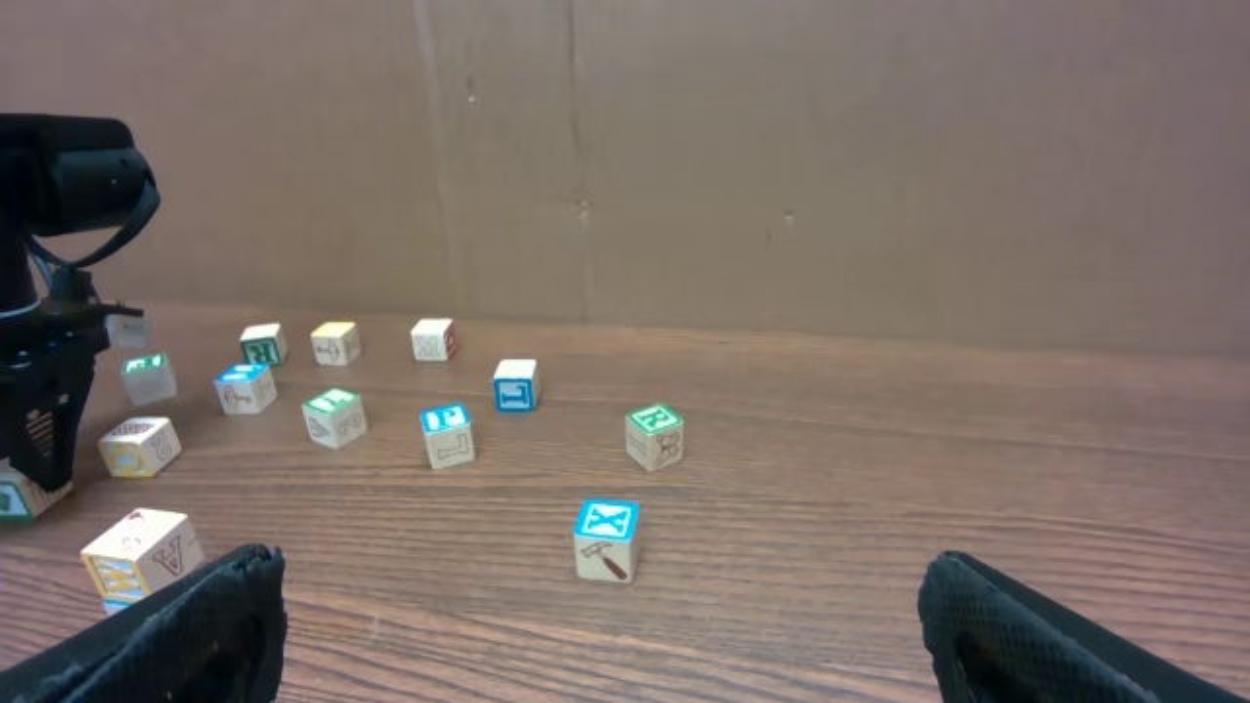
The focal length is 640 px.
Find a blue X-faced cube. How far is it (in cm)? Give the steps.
Location: (518, 370)
Endpoints: (516, 360), (516, 411)
Apparent size = 411 - 360 = 51 px
Actual size: about 3.9 cm
Depth = focal length * actual size / apparent size = 640 * 3.9 / 51 = 48.9 cm
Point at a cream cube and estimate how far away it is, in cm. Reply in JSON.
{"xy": [145, 553], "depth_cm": 29.1}
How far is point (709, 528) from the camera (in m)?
0.370
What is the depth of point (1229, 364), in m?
0.536
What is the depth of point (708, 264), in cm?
60.4
